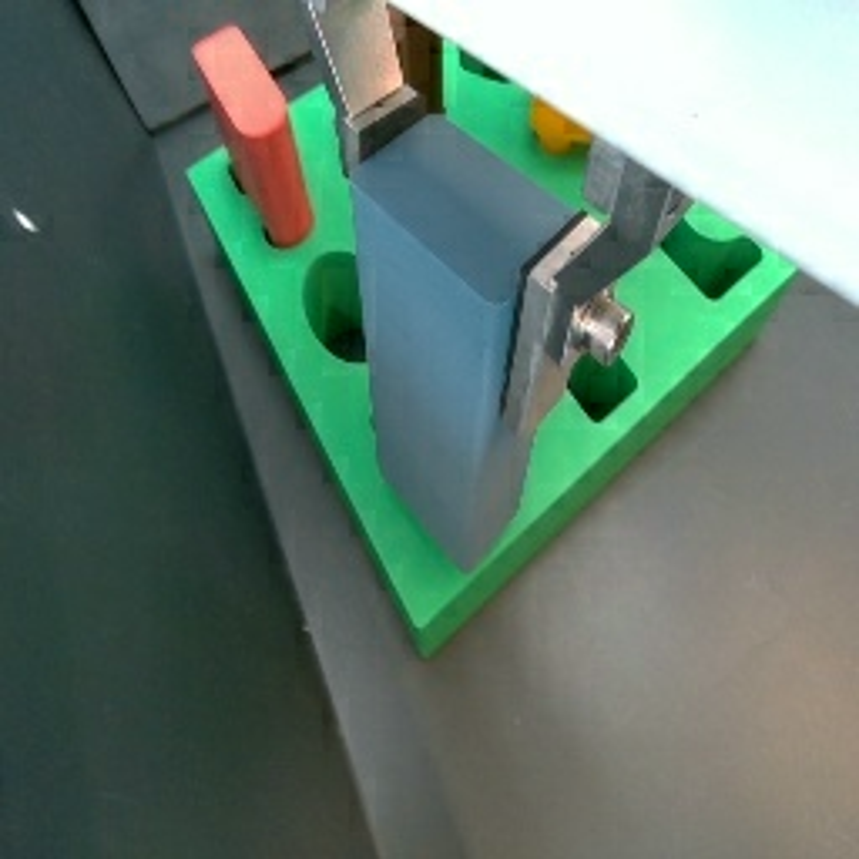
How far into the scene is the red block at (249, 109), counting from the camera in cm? 22.8 centimetres
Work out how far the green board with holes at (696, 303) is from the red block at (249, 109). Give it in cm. 21.2 centimetres
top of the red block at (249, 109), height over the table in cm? 10.1 centimetres
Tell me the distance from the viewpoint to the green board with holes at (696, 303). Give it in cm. 24.2 centimetres
